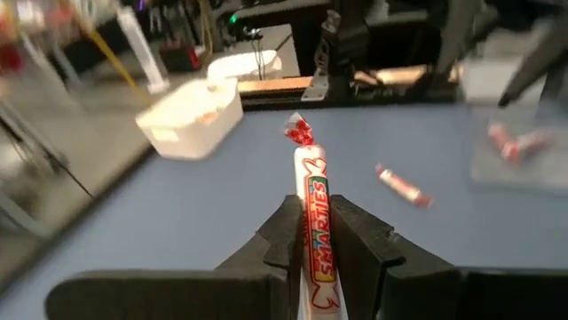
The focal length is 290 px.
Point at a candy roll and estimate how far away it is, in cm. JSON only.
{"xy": [316, 213], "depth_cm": 9.8}
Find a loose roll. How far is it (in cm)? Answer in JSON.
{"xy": [400, 185], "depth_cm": 37.3}
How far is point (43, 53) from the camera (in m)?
4.24
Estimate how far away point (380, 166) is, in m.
0.42
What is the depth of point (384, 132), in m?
0.49
